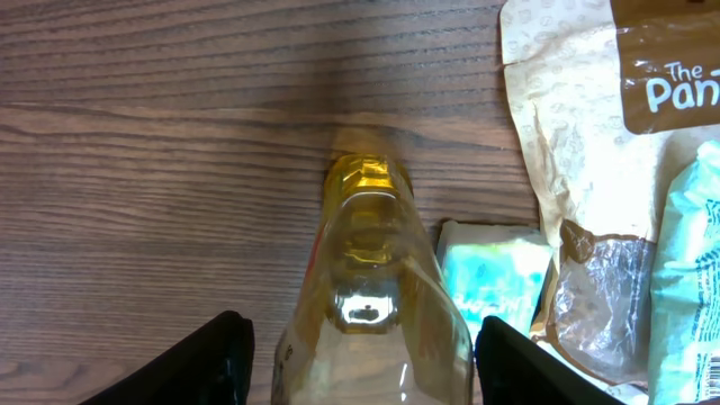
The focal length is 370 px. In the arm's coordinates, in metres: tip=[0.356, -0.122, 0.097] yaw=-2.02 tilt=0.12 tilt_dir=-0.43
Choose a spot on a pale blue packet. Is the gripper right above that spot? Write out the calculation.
Pale blue packet: at (692, 282)
Going straight down, the gripper lands at: (360, 202)
Offset right in the image ≈ 0.137 m
Offset up in the image ≈ -0.015 m
Image right, in the arm's axes = (cos(yaw), sin(yaw)) = (cos(-2.02), sin(-2.02)) = (-0.434, -0.901)
Image up, in the arm's axes = (-sin(yaw), cos(yaw)) = (0.901, -0.434)
Move = offset right × image right + offset up × image up = 0.137 × (-0.434, -0.901) + (-0.015) × (0.901, -0.434) = (-0.073, -0.117) m
New position = tip + move = (0.356, -0.122) + (-0.073, -0.117) = (0.283, -0.239) m
Distance to move = √((-0.073)² + (-0.117)²) = 0.138 m
Lined up (within 0.02 m)? 0.138 ≥ 0.02, so no
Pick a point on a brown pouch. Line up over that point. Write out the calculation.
Brown pouch: at (574, 147)
Going straight down, the gripper lands at: (360, 202)
Offset right in the image ≈ 0.091 m
Offset up in the image ≈ 0.036 m
Image right, in the arm's axes = (cos(yaw), sin(yaw)) = (cos(-2.02), sin(-2.02)) = (-0.434, -0.901)
Image up, in the arm's axes = (-sin(yaw), cos(yaw)) = (0.901, -0.434)
Move = offset right × image right + offset up × image up = 0.091 × (-0.434, -0.901) + 0.036 × (0.901, -0.434) = (-0.007, -0.098) m
New position = tip + move = (0.356, -0.122) + (-0.007, -0.098) = (0.349, -0.220) m
Distance to move = √((-0.007)² + (-0.098)²) = 0.098 m
Lined up already (within 0.02 m)? 0.098 ≥ 0.02, so no
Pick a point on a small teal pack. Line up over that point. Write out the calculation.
Small teal pack: at (495, 270)
Going straight down, the gripper lands at: (360, 202)
Offset right in the image ≈ 0.065 m
Offset up in the image ≈ -0.023 m
Image right, in the arm's axes = (cos(yaw), sin(yaw)) = (cos(-2.02), sin(-2.02)) = (-0.434, -0.901)
Image up, in the arm's axes = (-sin(yaw), cos(yaw)) = (0.901, -0.434)
Move = offset right × image right + offset up × image up = 0.065 × (-0.434, -0.901) + (-0.023) × (0.901, -0.434) = (-0.049, -0.049) m
New position = tip + move = (0.356, -0.122) + (-0.049, -0.049) = (0.307, -0.171) m
Distance to move = √((-0.049)² + (-0.049)²) = 0.069 m
Lined up already (within 0.02 m)? 0.069 ≥ 0.02, so no
